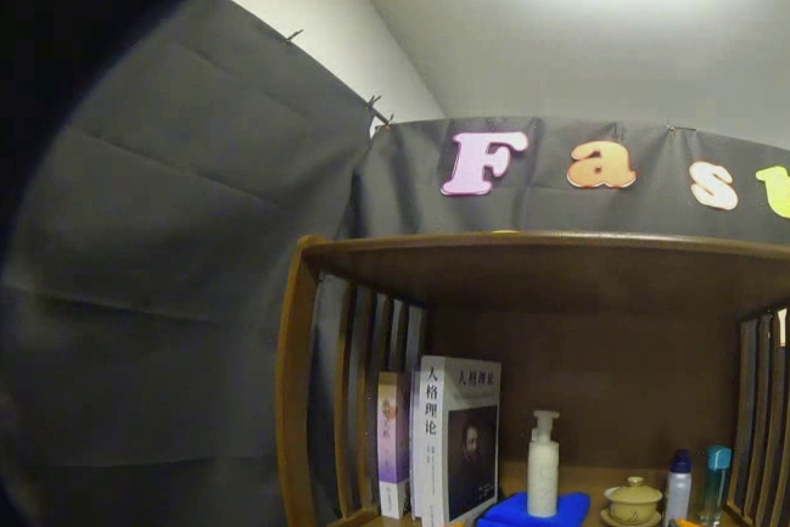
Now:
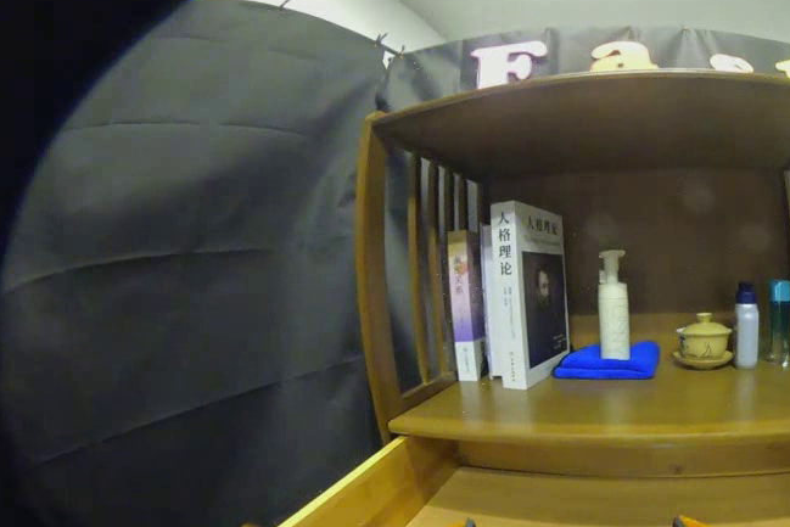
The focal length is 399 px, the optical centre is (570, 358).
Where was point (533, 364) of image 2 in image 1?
[454, 517]
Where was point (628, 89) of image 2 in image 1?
[582, 252]
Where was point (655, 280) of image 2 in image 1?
[592, 432]
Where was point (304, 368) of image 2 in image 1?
[239, 452]
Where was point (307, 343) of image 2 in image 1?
[244, 428]
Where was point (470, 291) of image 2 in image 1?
[397, 435]
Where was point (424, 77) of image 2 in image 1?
[403, 156]
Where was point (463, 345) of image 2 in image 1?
[386, 484]
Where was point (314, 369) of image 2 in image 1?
[248, 455]
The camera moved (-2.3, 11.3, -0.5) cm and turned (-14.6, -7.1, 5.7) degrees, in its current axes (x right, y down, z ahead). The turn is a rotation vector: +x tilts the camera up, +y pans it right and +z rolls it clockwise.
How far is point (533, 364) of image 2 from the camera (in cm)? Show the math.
Match in image 1: (454, 517)
Lens distortion: too large to triangulate
Estimated depth ~ 52.3 cm
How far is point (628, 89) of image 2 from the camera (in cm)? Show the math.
Match in image 1: (582, 252)
Lens distortion: too large to triangulate
Estimated depth ~ 29.9 cm
